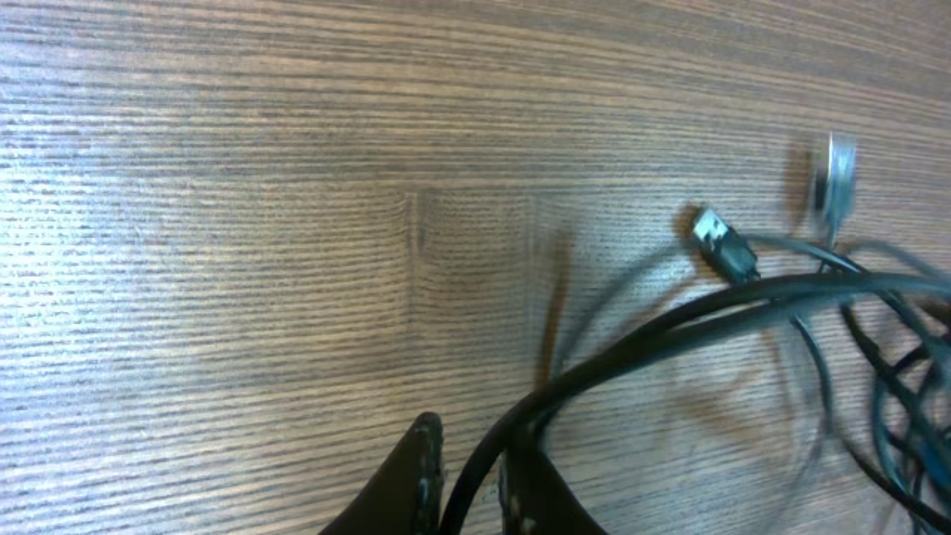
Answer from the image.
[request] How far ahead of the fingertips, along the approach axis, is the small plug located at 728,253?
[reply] 85 millimeters
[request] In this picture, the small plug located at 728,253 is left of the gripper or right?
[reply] right
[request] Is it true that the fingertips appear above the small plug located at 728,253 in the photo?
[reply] no
